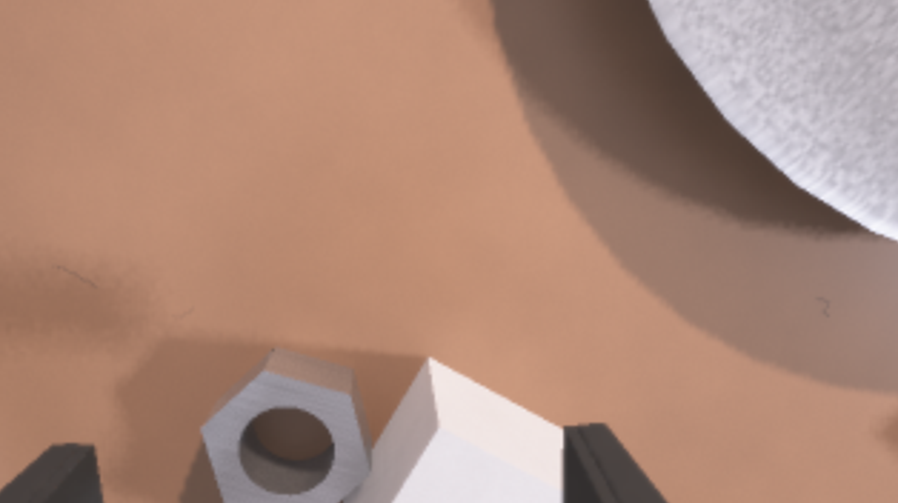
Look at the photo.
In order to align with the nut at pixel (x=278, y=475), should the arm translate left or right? left
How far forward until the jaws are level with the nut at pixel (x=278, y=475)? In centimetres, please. 5.1 cm
